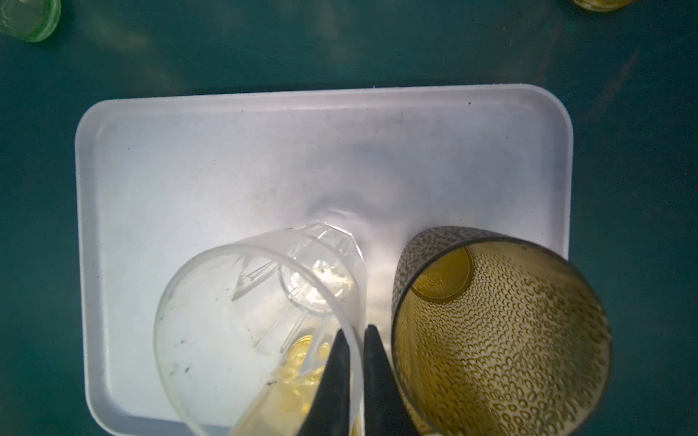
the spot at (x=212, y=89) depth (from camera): 205 mm
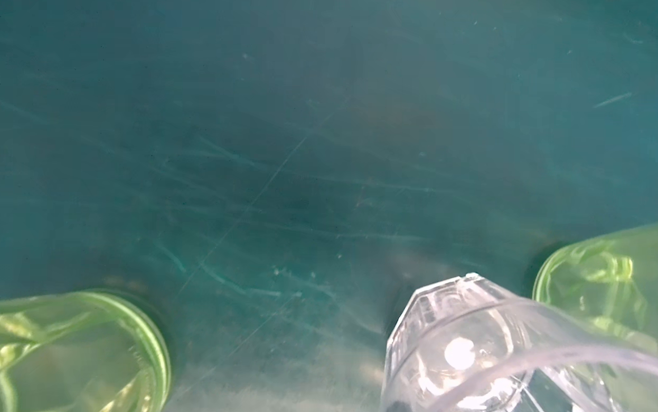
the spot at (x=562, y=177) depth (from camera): 163 mm
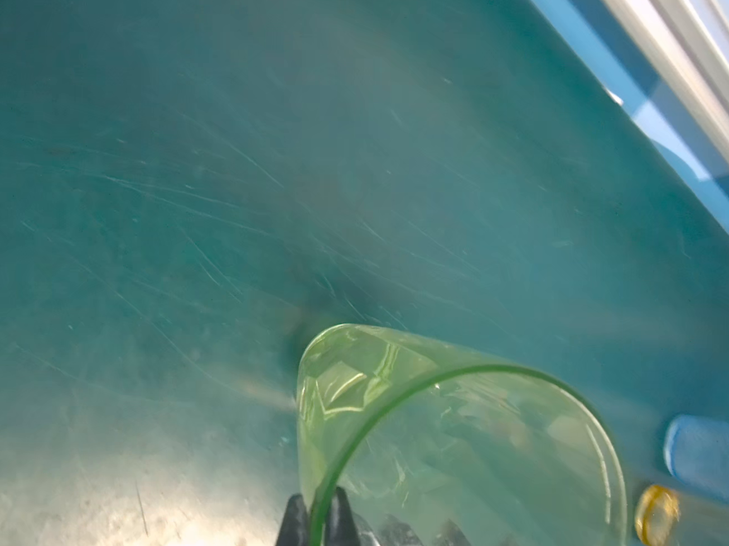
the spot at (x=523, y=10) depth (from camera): 314 mm
